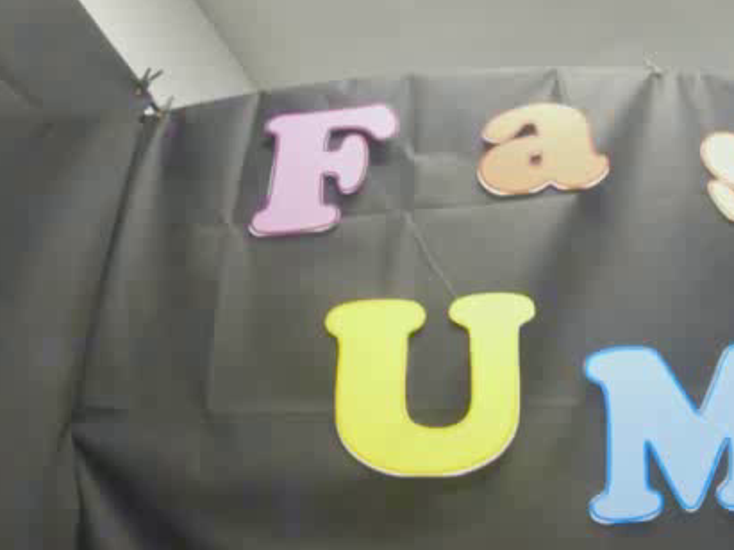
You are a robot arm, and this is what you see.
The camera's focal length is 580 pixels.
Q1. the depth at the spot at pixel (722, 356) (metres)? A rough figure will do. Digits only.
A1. 0.81

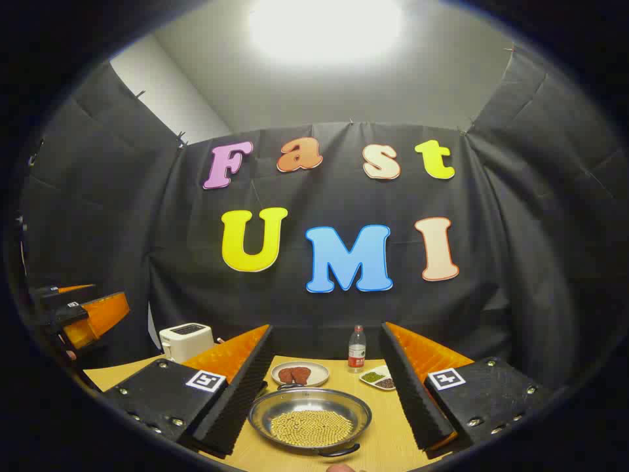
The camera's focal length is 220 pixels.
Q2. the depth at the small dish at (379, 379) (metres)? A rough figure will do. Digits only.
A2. 0.51

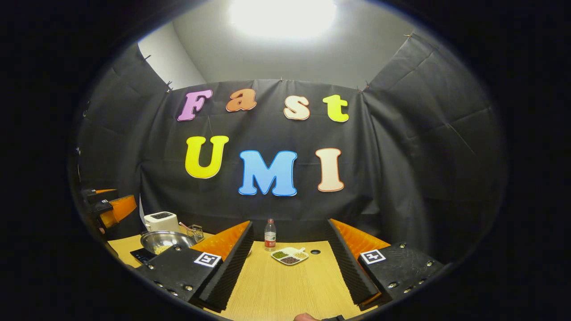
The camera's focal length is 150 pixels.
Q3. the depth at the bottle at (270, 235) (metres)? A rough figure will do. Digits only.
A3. 0.64

